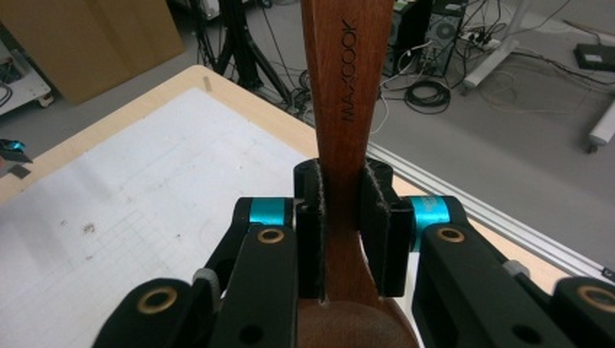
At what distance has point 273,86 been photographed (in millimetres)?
1602

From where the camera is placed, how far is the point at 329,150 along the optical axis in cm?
9.6

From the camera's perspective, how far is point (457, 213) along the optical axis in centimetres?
8.3

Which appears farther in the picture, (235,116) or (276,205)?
(235,116)

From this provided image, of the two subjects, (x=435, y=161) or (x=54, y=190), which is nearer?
(x=54, y=190)

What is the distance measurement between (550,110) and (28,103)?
2.784 meters

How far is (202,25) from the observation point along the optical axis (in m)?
1.347

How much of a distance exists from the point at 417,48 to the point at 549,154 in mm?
789

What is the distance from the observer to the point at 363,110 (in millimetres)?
88

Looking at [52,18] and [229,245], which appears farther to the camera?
[52,18]

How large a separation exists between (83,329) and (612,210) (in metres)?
1.617

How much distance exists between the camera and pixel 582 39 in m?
1.807

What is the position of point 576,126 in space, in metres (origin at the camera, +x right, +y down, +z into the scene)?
(1.226, -0.218, 1.416)

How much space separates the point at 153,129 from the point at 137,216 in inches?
8.30

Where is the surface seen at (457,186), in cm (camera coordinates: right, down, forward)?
(61.5, 4.7, 127.5)

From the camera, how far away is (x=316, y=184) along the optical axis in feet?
0.299

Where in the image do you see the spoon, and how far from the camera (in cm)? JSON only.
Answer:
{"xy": [347, 109], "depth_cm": 8.8}

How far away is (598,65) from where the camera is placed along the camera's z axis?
157.4cm
